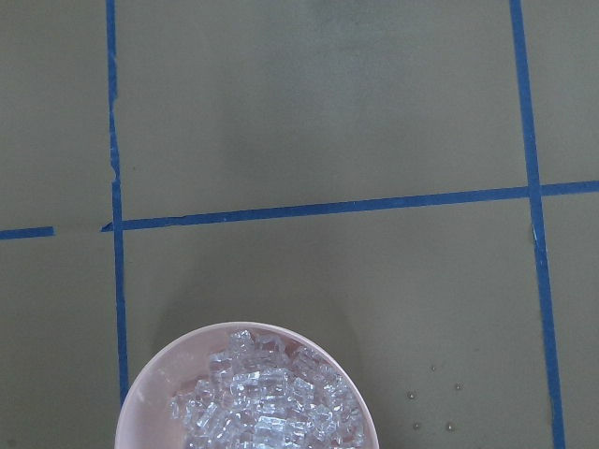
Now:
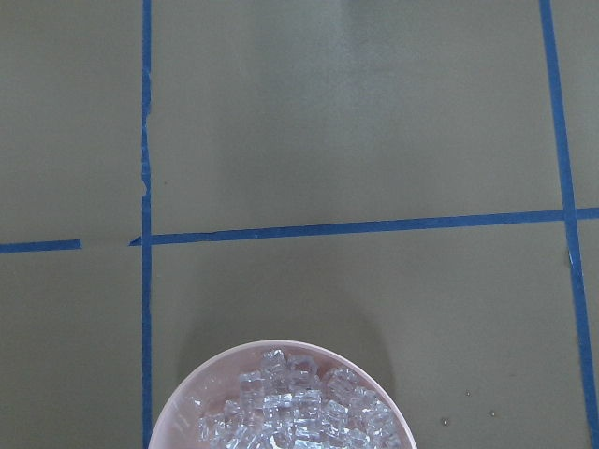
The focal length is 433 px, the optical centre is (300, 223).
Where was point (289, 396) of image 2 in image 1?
[257, 374]
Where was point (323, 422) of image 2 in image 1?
[289, 399]
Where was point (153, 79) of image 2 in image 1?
[118, 62]
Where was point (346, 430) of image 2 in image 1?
[312, 406]
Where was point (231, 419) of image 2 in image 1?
[202, 398]
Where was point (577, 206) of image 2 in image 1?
[541, 182]
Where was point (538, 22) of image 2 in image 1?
out of view
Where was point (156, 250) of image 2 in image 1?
[128, 235]
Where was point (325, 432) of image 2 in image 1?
[291, 408]
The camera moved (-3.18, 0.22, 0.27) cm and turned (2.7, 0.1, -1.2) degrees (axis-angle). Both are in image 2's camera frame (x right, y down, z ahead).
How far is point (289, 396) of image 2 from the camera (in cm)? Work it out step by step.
In image 1: (257, 374)
Lens distortion: small
With the camera's turn undone = (257, 374) rotated by (-2.7, -0.1, 1.2) degrees = (252, 396)
Disparity in x = 252 - 289 = -37 px
Pixels from centre = 252 - 300 = -48 px
Depth = (focal length · move right - pixels from centre · move ahead) / disparity = (433 · (-3.18) - (-48) · 0.27) / (-37) = (-1376.94 - (-12.96)) / (-37) = -1363.98 / (-37) = 36.9 cm
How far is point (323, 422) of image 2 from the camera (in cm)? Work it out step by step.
In image 1: (289, 399)
Lens distortion: small
With the camera's turn undone = (289, 399) rotated by (-2.7, -0.1, 1.2) degrees = (284, 423)
Disparity in x = 284 - 323 = -39 px
Pixels from centre = 284 - 300 = -16 px
Depth = (focal length · move right - pixels from centre · move ahead) / disparity = (433 · (-3.18) - (-16) · 0.27) / (-39) = (-1376.94 - (-4.32)) / (-39) = -1372.62 / (-39) = 35.2 cm
